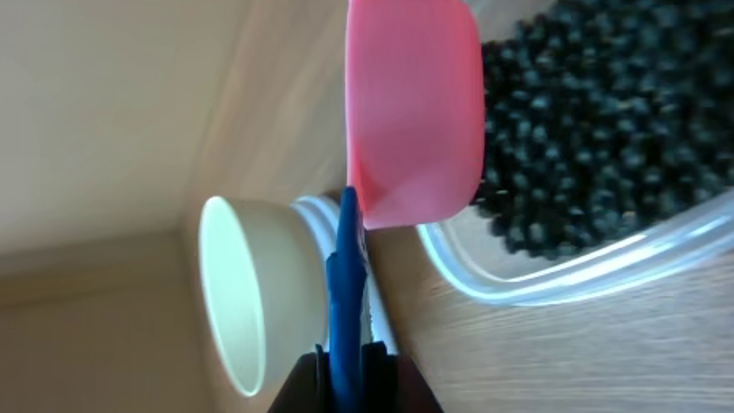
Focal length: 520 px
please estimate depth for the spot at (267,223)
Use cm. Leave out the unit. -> 39.7
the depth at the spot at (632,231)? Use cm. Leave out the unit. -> 17.7
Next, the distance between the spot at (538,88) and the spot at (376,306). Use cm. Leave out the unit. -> 23.9
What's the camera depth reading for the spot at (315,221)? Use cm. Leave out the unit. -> 42.7
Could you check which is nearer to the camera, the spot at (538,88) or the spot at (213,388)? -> spot at (538,88)
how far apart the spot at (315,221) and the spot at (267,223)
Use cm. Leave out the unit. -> 4.5
